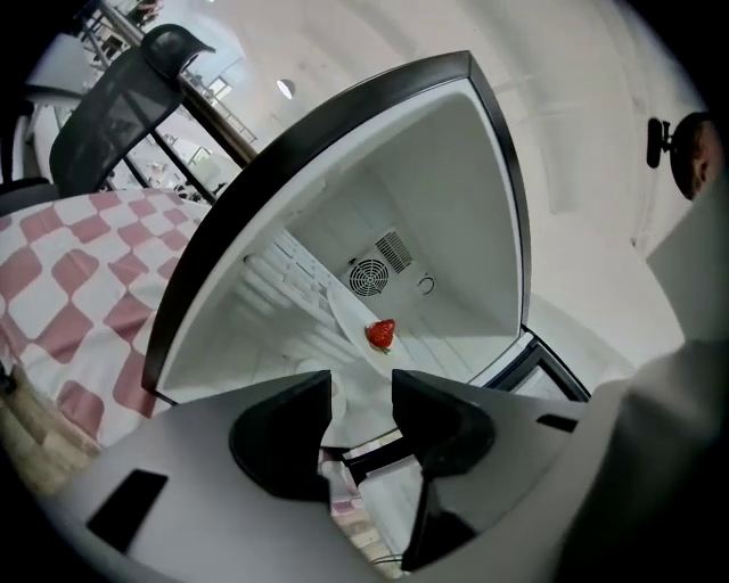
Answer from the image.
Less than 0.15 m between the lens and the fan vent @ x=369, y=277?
no

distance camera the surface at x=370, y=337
The z-distance from the camera to the surface at x=370, y=337 is 0.186 m.

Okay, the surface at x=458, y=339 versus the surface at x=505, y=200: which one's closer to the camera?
Of the surface at x=458, y=339 and the surface at x=505, y=200, nearest the camera position is the surface at x=505, y=200.

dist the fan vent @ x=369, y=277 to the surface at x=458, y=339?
Straight-line distance, the fan vent @ x=369, y=277 to the surface at x=458, y=339: 0.223 m.

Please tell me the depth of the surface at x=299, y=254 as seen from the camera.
The surface at x=299, y=254 appears at a camera distance of 0.221 m.

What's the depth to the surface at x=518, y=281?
As far as I can tell, the surface at x=518, y=281 is 0.166 m from the camera.

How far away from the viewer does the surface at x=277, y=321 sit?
The camera sees the surface at x=277, y=321 at a depth of 0.346 m.

